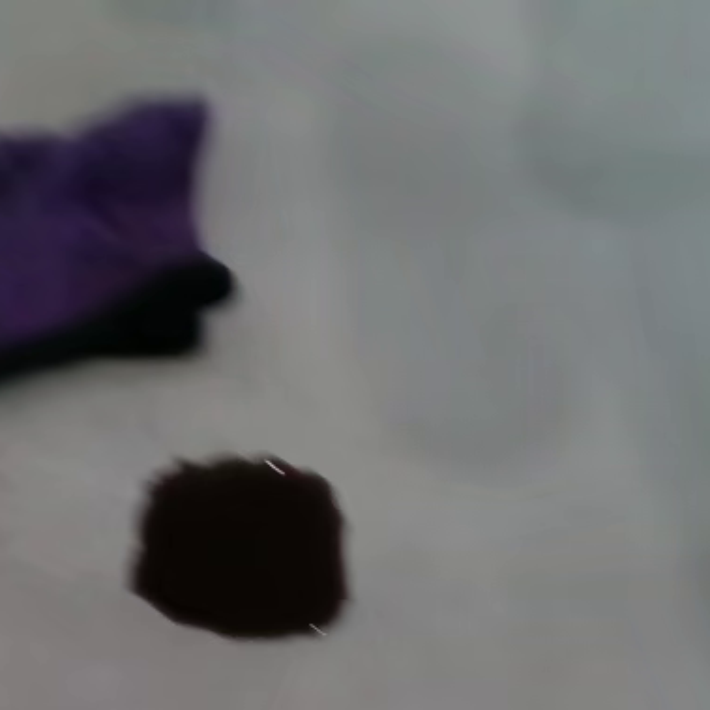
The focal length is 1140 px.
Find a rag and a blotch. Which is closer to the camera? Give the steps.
Rag: pixel (25, 246), depth ~ 37.9 cm
Blotch: pixel (240, 547), depth ~ 34.1 cm
Compare the depths: 34.1 < 37.9
Closer to the camera: blotch
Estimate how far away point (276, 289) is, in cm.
38.2
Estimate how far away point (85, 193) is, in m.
0.389
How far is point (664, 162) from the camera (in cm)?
42.4
